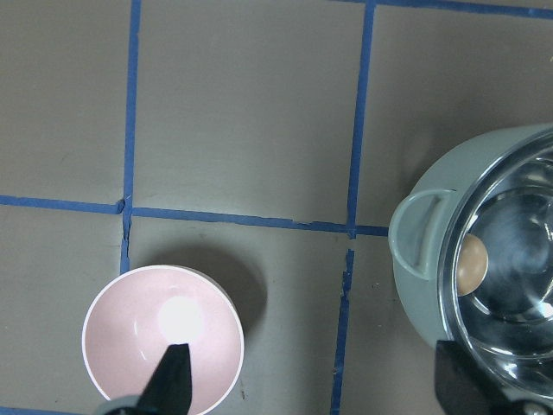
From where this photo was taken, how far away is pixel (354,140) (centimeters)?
around 42.1 centimetres

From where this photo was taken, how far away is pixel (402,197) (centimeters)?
around 42.5 centimetres

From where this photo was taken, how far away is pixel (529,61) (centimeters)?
around 41.3 centimetres

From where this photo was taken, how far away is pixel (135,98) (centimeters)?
around 42.0 centimetres

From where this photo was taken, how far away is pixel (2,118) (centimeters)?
around 42.2 centimetres

